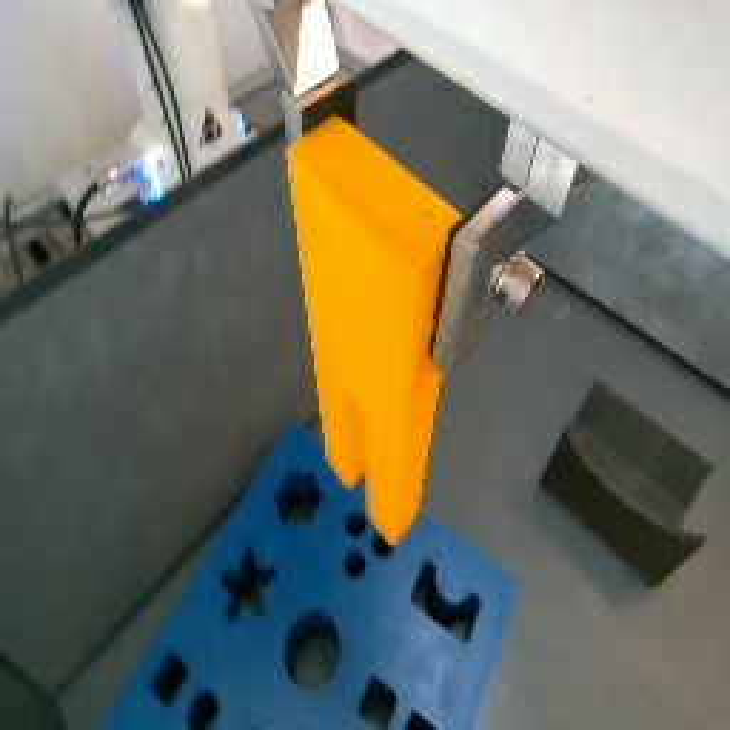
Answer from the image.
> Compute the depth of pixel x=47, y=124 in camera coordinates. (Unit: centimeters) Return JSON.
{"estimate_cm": 71.9}
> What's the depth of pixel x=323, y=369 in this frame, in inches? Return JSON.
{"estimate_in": 7.3}
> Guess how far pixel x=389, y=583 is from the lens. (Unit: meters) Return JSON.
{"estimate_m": 0.360}
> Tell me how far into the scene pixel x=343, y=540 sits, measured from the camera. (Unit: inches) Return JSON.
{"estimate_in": 14.9}
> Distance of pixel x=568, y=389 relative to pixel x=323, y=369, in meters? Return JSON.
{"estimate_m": 0.423}
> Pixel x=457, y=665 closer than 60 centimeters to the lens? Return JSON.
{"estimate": true}
